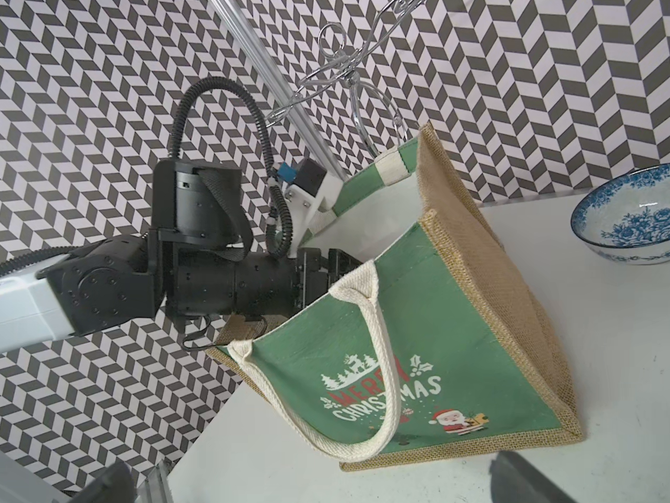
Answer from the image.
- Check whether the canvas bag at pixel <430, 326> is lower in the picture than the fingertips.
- Nope.
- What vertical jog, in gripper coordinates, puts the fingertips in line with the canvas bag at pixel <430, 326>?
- 6.2 cm down.
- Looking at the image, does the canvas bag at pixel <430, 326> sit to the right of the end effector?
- Yep.
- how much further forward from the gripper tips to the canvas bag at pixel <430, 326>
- 16.1 cm.
